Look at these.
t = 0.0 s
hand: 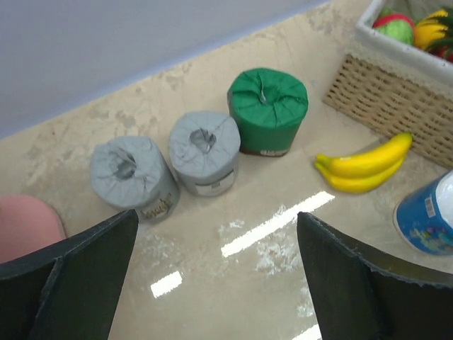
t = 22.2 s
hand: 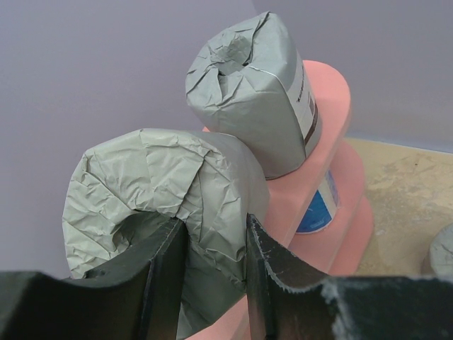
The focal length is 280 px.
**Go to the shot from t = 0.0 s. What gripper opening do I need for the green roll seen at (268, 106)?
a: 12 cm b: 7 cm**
a: 12 cm

